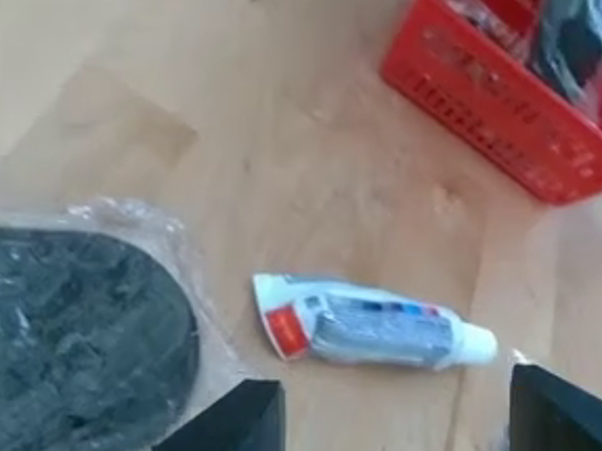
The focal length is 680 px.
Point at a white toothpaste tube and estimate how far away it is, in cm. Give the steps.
Pixel: (336, 319)
Endpoints: (372, 362), (376, 291)
Apparent span = sqrt((376 - 372)**2 + (362 - 291)**2) = 71 px
Real span ~ 2.6 cm
Depth = focal length * real span / apparent span = 680 * 2.6 / 71 = 24.9 cm
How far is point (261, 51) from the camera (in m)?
0.308
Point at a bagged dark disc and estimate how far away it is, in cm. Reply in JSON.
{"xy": [15, 347], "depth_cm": 18.9}
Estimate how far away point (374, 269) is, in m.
0.284
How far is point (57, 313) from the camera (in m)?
0.200
